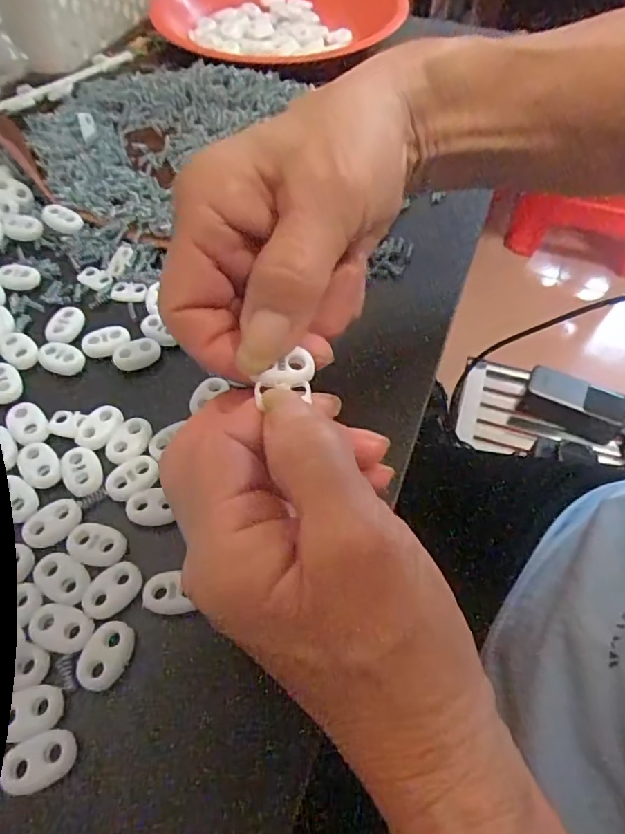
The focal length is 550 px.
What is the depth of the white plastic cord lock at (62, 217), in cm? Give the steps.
Endpoints: (42, 209), (81, 229)
Real size ≈ 2.5 cm
Apparent size = sqrt((81 - 42)^2 + (229 - 209)^2) = 44 px
Distance = focal length * real size / apparent size = 550 * 2.5 / 44 = 31.2 cm
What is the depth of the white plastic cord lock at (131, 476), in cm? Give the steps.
Endpoints: (105, 492), (157, 463)
Real size ≈ 2.4 cm
Apparent size = sqrt((157 - 105)^2 + (492 - 463)^2) = 60 px
Distance = focal length * real size / apparent size = 550 * 2.4 / 60 = 22.0 cm
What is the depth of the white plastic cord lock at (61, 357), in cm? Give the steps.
Endpoints: (38, 359), (85, 359)
Real size ≈ 2.3 cm
Apparent size = 85 - 38 = 47 px
Distance = focal length * real size / apparent size = 550 * 2.3 / 47 = 26.9 cm
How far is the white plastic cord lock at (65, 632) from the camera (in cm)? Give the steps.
Endpoints: (28, 629), (94, 629)
Real size ≈ 2.3 cm
Apparent size = 94 - 28 = 66 px
Distance = focal length * real size / apparent size = 550 * 2.3 / 66 = 19.2 cm
